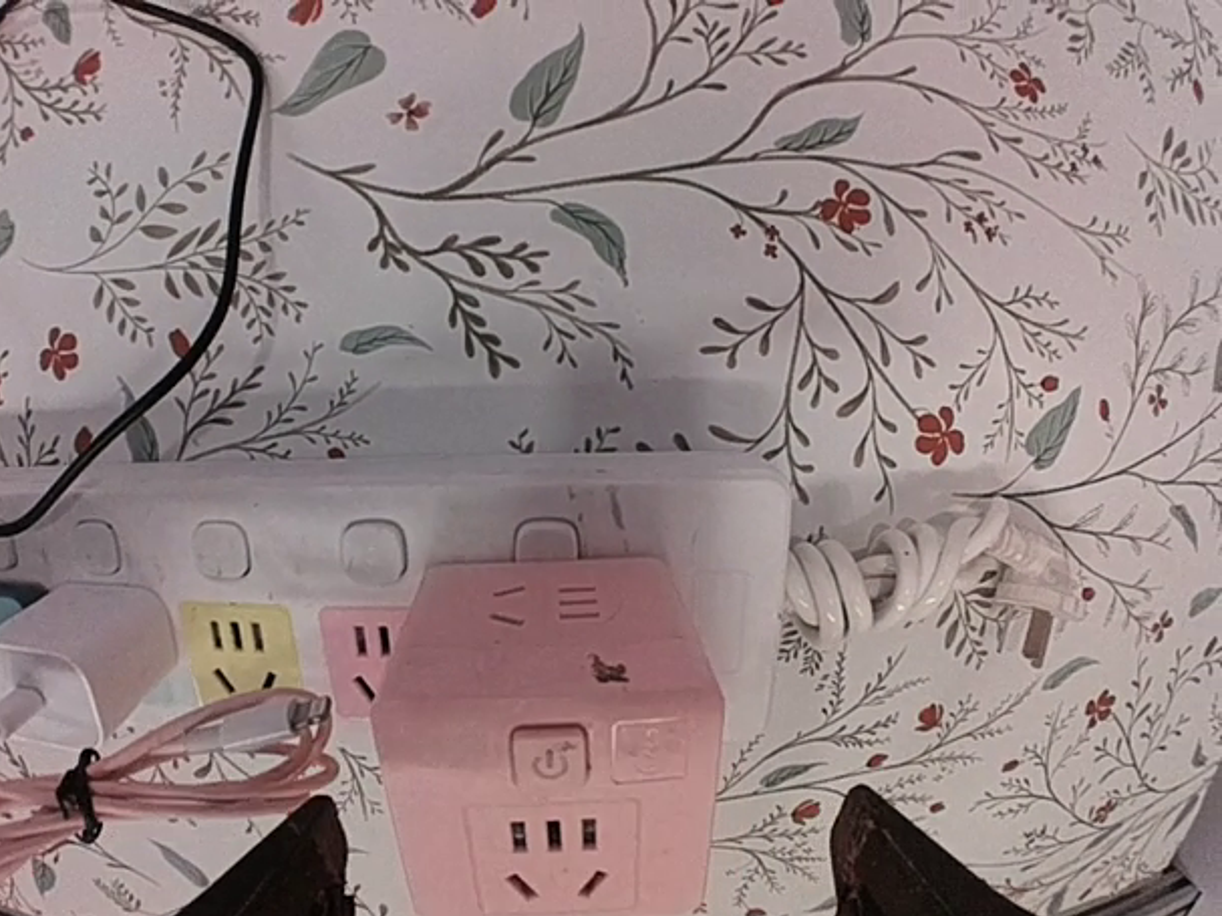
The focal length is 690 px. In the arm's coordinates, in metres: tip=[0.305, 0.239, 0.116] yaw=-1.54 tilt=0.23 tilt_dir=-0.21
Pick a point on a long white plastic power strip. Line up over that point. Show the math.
Long white plastic power strip: pixel (307, 538)
Where the gripper would land: (583, 771)
Error right in the picture ≈ -0.063 m
Error up in the picture ≈ 0.025 m
Picture right, in the arm's axes = (cos(yaw), sin(yaw)) = (cos(-1.54), sin(-1.54)) = (0.031, -1.000)
Picture up, in the arm's axes = (-sin(yaw), cos(yaw)) = (1.000, 0.031)
Move = error right × picture right + error up × picture up = -0.063 × (0.031, -1.000) + 0.025 × (1.000, 0.031) = (0.023, 0.064) m
Target = tip + move = (0.305, 0.239) + (0.023, 0.064) = (0.328, 0.303) m
Length of the move = √(0.023² + 0.064²) = 0.068 m
Already lined up (within 0.02 m)? 0.068 ≥ 0.02, so no
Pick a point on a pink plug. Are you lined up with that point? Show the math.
Pink plug: pixel (548, 713)
Where the gripper would land: (583, 771)
Error right in the picture ≈ -0.005 m
Error up in the picture ≈ 0.011 m
Picture right, in the arm's axes = (cos(yaw), sin(yaw)) = (cos(-1.54), sin(-1.54)) = (0.031, -1.000)
Picture up, in the arm's axes = (-sin(yaw), cos(yaw)) = (1.000, 0.031)
Move = error right × picture right + error up × picture up = -0.005 × (0.031, -1.000) + 0.011 × (1.000, 0.031) = (0.011, 0.005) m
Target = tip + move = (0.305, 0.239) + (0.011, 0.005) = (0.316, 0.244) m
Length of the move = √(0.011² + 0.005²) = 0.012 m
Lined up (within 0.02 m)? 0.012 < 0.02, so yes
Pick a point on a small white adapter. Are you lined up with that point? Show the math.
Small white adapter: pixel (91, 645)
Where the gripper would land: (583, 771)
Error right in the picture ≈ -0.116 m
Error up in the picture ≈ 0.008 m
Picture right, in the arm's axes = (cos(yaw), sin(yaw)) = (cos(-1.54), sin(-1.54)) = (0.031, -1.000)
Picture up, in the arm's axes = (-sin(yaw), cos(yaw)) = (1.000, 0.031)
Move = error right × picture right + error up × picture up = -0.116 × (0.031, -1.000) + 0.008 × (1.000, 0.031) = (0.004, 0.116) m
Target = tip + move = (0.305, 0.239) + (0.004, 0.116) = (0.309, 0.355) m
Length of the move = √(0.004² + 0.116²) = 0.116 m
Lined up (within 0.02 m)? 0.116 ≥ 0.02, so no
